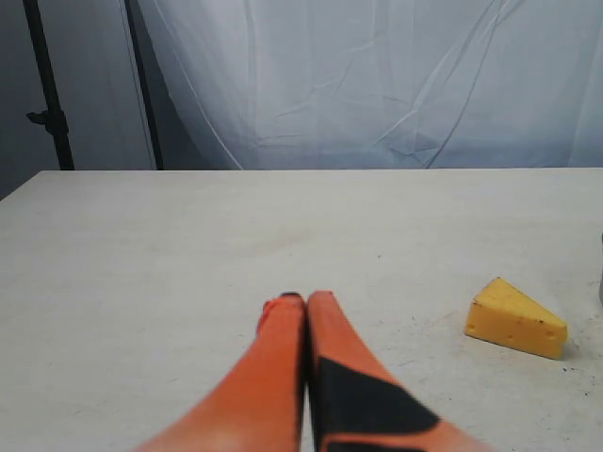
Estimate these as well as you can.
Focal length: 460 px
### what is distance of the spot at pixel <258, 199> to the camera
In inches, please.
approximately 23.4 in

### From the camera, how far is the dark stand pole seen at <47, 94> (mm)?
approximately 712 mm

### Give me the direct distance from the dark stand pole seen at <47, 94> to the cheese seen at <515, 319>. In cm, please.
approximately 70.1 cm

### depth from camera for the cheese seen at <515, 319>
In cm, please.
approximately 35.6 cm

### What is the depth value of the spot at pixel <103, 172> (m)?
approximately 0.673 m

